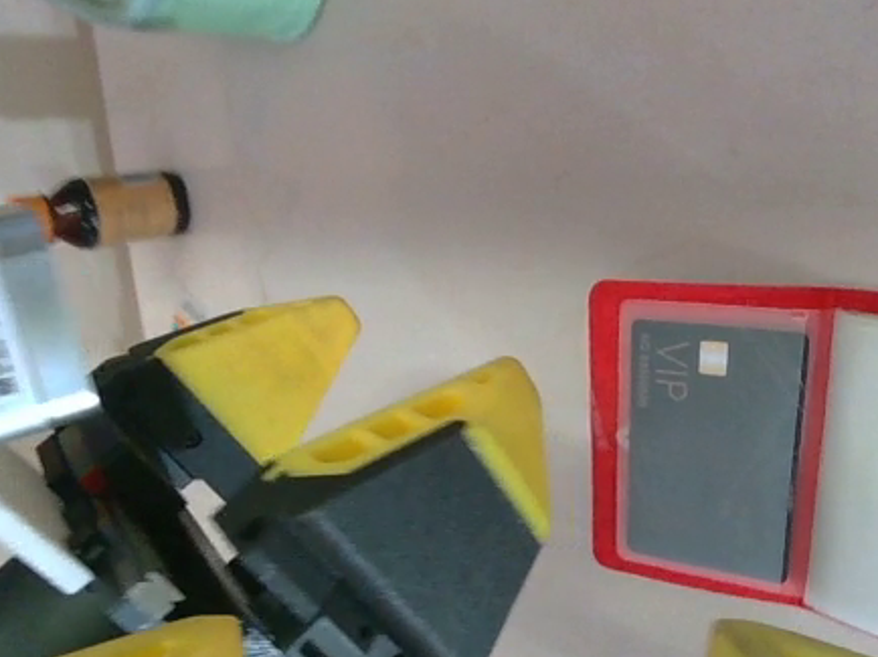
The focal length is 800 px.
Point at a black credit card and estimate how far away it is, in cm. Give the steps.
Location: (715, 431)
Edge pixels: (628, 444), (796, 457)
Apparent size = √((796 - 628)² + (457 - 444)²) = 169 px
Physical size ≈ 5.4 cm
Distance from the camera = focal length · physical size / apparent size = 800 · 5.4 / 169 = 25.6 cm
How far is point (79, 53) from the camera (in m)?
0.599
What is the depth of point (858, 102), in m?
0.217
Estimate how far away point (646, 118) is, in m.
0.264
